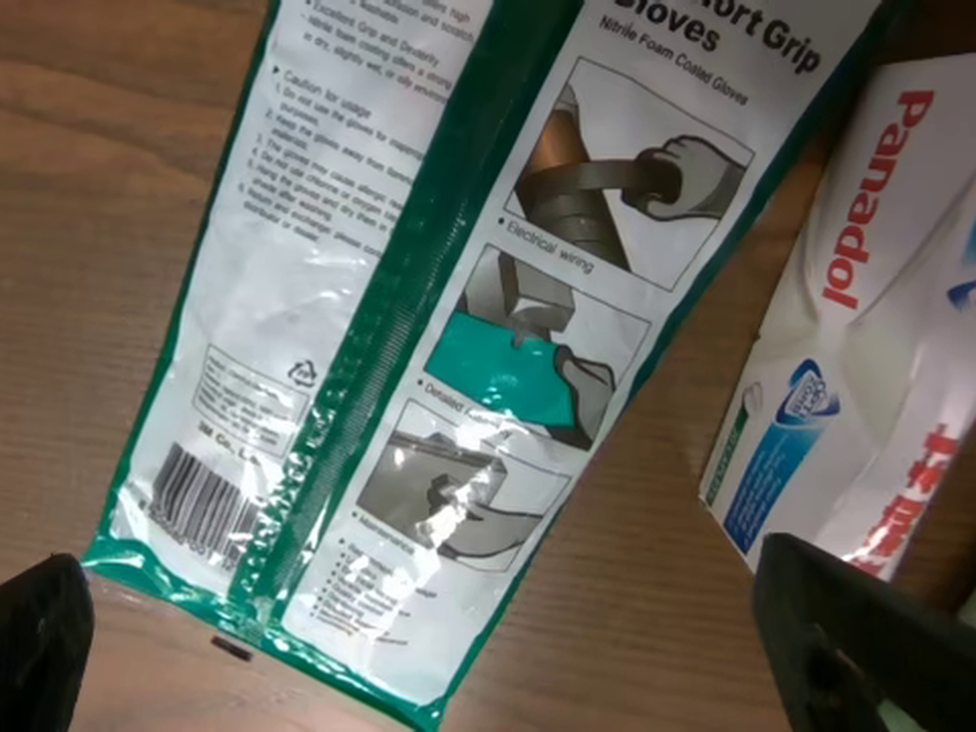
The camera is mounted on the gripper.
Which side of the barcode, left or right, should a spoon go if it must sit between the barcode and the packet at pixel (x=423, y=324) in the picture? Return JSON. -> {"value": "right"}
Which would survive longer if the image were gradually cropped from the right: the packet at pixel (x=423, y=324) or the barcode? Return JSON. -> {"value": "the barcode"}
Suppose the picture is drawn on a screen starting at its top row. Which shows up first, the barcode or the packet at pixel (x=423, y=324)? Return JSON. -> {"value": "the packet"}
